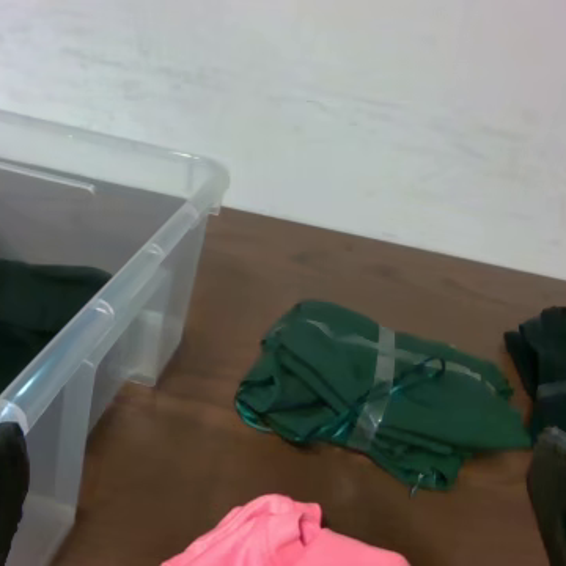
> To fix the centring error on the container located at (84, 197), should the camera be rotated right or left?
Left
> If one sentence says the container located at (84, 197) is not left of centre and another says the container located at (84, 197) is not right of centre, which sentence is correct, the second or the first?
The second
